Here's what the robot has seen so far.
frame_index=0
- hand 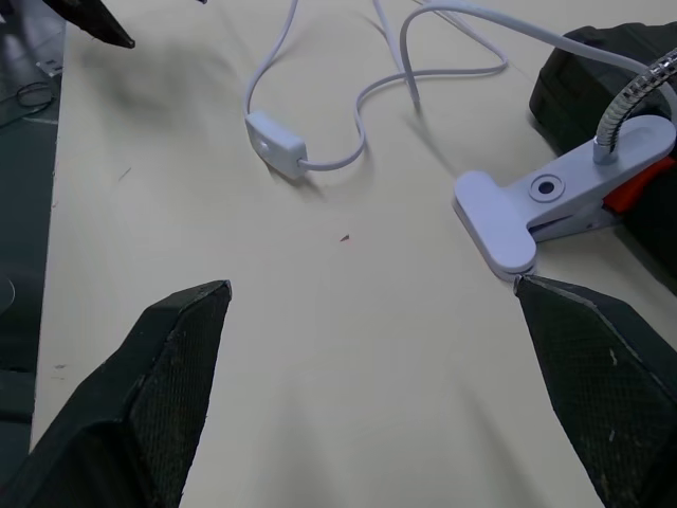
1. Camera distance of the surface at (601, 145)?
206 mm.
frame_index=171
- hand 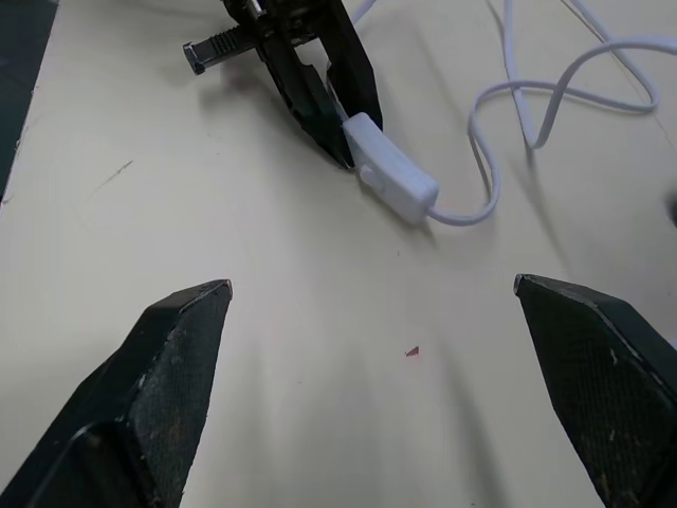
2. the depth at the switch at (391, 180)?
188 mm.
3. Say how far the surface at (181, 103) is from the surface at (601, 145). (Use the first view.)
286 mm.
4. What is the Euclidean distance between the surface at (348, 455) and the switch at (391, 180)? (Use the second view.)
115 mm.
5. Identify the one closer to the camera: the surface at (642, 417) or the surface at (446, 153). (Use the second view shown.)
The surface at (642, 417).
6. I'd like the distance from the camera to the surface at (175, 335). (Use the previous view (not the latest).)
70 mm.
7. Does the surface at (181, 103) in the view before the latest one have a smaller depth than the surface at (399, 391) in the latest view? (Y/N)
N.
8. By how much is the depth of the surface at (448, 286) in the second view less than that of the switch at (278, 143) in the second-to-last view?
61 mm.
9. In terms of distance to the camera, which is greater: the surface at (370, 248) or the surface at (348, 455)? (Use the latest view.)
The surface at (370, 248).
